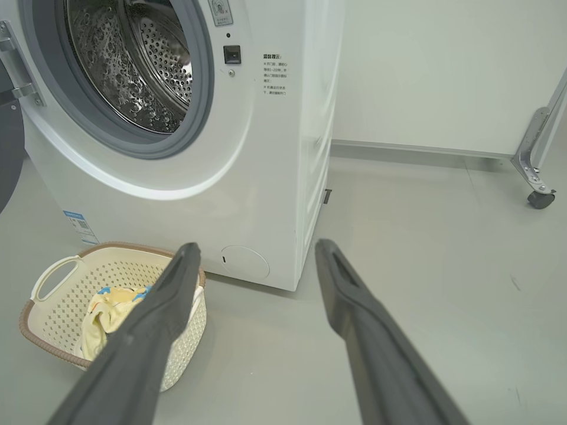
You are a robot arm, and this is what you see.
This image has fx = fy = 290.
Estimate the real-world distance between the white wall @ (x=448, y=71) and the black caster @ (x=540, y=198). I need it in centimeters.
42.8 centimeters

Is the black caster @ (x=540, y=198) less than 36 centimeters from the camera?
no

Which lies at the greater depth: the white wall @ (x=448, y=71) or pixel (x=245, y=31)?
the white wall @ (x=448, y=71)

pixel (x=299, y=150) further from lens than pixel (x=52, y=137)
no

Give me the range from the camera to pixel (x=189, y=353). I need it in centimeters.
48.4 centimeters

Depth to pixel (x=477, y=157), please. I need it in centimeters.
108.0 centimeters

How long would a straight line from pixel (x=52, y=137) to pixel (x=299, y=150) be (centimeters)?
47.3 centimeters

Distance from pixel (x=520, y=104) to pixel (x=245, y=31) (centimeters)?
89.5 centimeters

